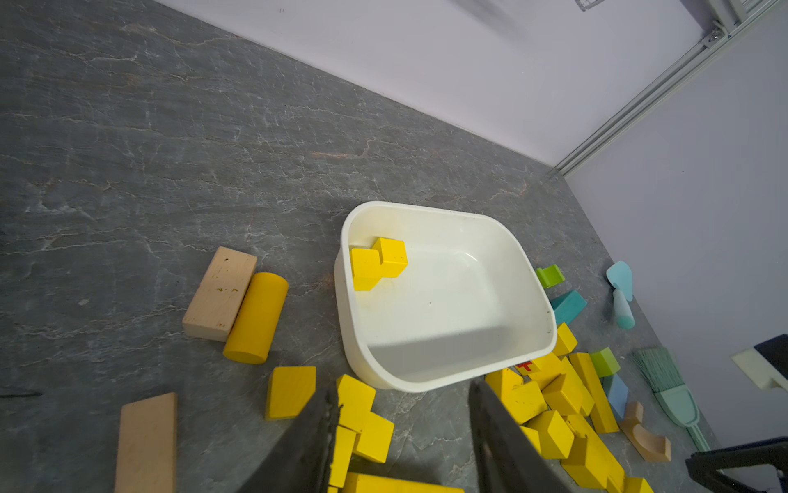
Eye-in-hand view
left or right the smooth white plastic tub seen at column 448, row 307 - Right.
fingertips to the smooth white plastic tub seen at column 448, row 307 along approach axis - 0.20 m.
